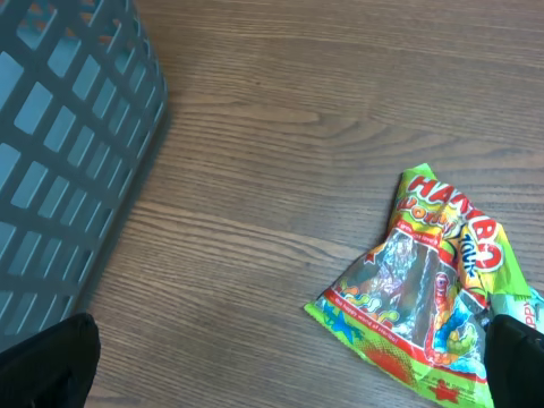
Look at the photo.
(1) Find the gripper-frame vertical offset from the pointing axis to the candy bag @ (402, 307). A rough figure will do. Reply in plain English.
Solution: The up/down move of the end effector in its own frame that lines it up with the candy bag @ (402, 307) is 4 inches down.
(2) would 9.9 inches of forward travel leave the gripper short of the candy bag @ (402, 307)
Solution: no
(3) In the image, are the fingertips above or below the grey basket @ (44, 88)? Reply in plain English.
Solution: The fingertips appear below the grey basket @ (44, 88) in the image.
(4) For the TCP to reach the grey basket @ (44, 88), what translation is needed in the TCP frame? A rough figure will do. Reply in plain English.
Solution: Travel 5 inches to the left, 2 inches up and 5 inches forward.
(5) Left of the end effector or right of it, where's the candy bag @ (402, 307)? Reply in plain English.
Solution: Pretty sure it's right.
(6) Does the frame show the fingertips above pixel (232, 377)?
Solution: Yes.
